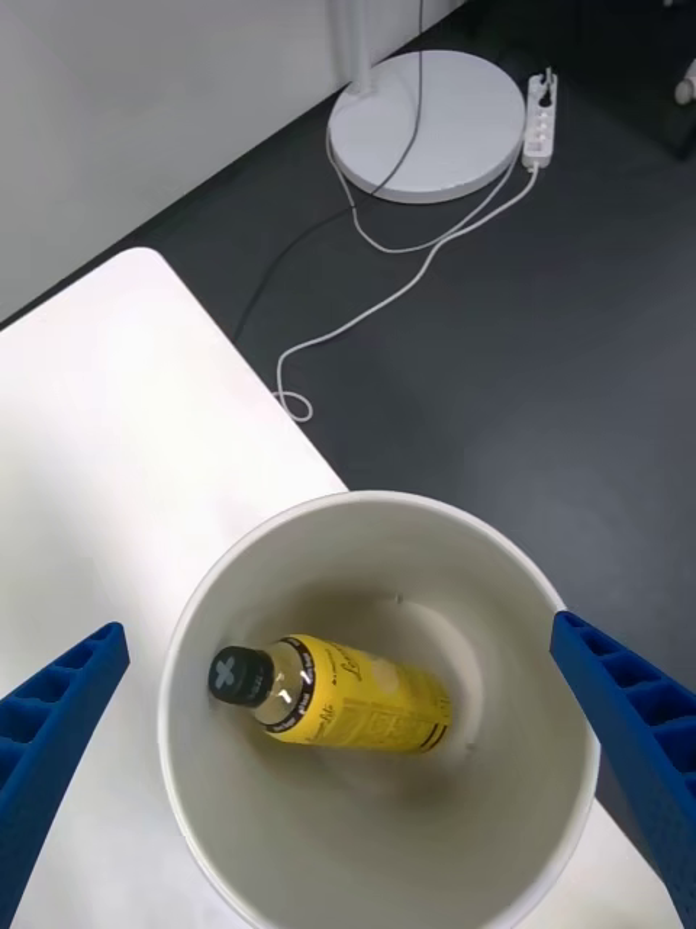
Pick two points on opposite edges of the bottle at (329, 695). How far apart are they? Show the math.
Actual size ≈ 5.9 cm
Edges: (322, 745), (338, 645)
Size in pixels = sqrt((338 - 322)^2 + (745 - 645)^2) = 101 px
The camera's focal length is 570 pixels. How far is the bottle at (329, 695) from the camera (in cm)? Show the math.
Distance from the camera = focal length * actual size / size in pixels = 570 * 5.9 / 101 = 33.3 cm
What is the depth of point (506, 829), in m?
0.29
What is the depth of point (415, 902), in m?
0.27
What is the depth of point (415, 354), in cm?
143.9
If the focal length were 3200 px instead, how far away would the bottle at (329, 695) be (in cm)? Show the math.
Distance from the camera = focal length * actual size / size in pixels = 3200 * 5.9 / 101 = 186.9 cm
